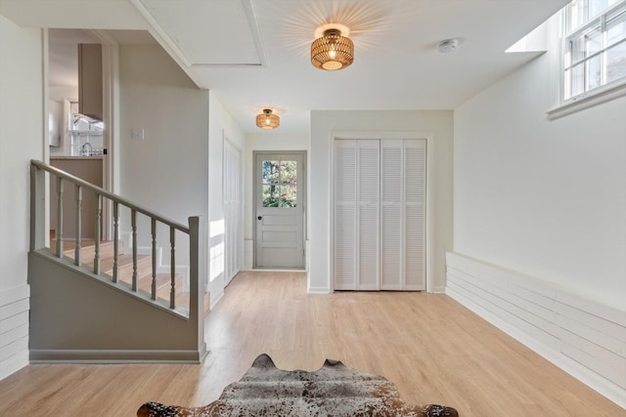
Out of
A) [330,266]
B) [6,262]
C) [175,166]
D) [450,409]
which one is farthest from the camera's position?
[330,266]

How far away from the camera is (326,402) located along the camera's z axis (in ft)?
4.90

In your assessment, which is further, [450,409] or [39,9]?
[39,9]

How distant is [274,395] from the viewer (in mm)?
1660

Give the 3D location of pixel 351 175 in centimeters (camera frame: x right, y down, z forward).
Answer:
(51, -44, 421)

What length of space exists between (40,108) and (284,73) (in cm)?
196

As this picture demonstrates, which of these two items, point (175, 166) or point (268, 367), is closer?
point (268, 367)

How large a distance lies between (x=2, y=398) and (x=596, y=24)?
4.49 metres

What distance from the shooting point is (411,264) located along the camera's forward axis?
13.8ft

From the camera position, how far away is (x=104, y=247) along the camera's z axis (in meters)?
3.20

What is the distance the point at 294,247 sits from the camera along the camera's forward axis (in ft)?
18.8

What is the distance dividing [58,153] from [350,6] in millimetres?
5938

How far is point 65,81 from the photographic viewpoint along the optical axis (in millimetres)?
5129

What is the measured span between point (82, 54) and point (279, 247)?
3825 millimetres

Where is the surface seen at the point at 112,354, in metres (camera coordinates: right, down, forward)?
(-1.45, 1.06, 2.30)

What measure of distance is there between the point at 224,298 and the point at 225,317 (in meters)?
0.72

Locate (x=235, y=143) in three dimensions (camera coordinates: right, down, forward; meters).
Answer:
(-1.17, -0.99, 4.78)

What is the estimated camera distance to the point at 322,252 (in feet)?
13.7

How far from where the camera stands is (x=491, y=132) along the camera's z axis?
129 inches

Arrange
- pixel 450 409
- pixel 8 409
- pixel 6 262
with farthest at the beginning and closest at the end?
pixel 6 262 → pixel 8 409 → pixel 450 409

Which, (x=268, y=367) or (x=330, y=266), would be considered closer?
(x=268, y=367)

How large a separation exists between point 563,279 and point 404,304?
5.51ft

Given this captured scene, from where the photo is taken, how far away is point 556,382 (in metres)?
2.09
